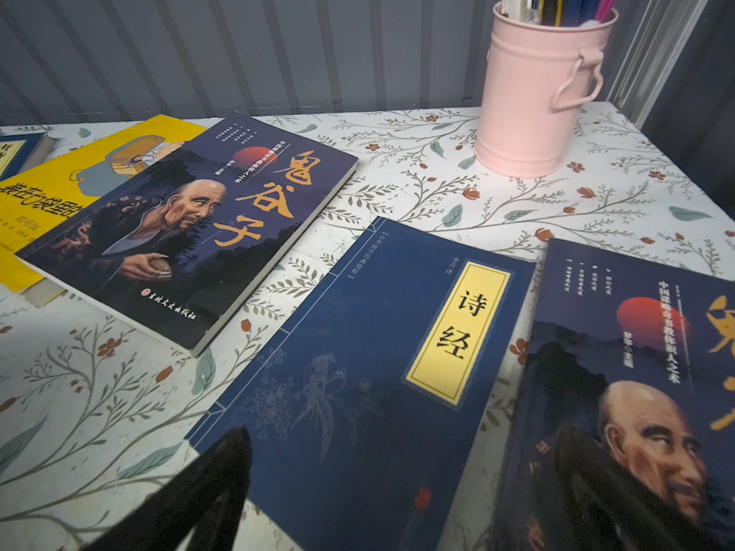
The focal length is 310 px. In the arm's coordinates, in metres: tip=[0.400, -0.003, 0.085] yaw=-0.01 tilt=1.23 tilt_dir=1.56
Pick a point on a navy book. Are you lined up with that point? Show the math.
Navy book: pixel (372, 371)
Where the gripper would land if it went straight down: (409, 492)
Gap right in the image ≈ -0.023 m
Gap up in the image ≈ 0.055 m
Image right, in the arm's axes = (cos(yaw), sin(yaw)) = (cos(-0.01), sin(-0.01)) = (1.000, -0.010)
Image up, in the arm's axes = (-sin(yaw), cos(yaw)) = (0.010, 1.000)
Move = gap right × image right + gap up × image up = -0.023 × (1.000, -0.010) + 0.055 × (0.010, 1.000) = (-0.022, 0.055) m
New position = tip + move = (0.400, -0.003) + (-0.022, 0.055) = (0.378, 0.052) m
Length of the move = √((-0.022)² + 0.055²) = 0.059 m
Lined up (within 0.02 m)? 0.059 ≥ 0.02, so no
